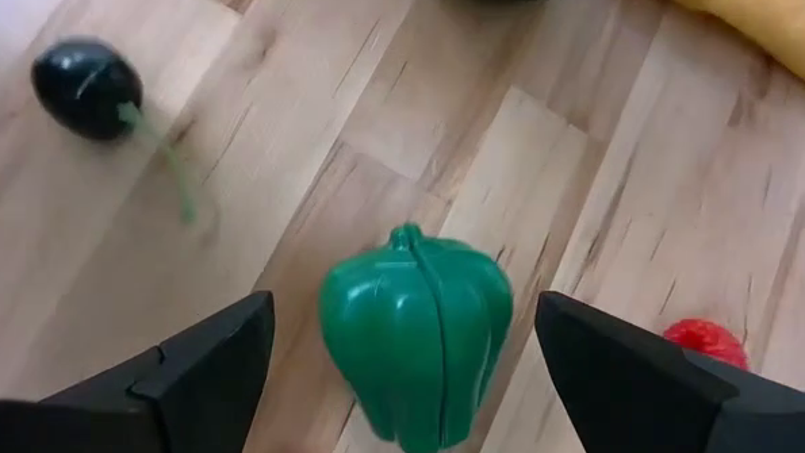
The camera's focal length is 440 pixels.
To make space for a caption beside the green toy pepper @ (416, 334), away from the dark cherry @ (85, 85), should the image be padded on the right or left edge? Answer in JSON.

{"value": "right"}

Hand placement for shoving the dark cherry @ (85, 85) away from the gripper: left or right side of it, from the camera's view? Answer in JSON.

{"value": "right"}

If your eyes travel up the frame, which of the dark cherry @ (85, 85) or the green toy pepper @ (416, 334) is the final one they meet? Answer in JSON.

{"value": "the dark cherry"}

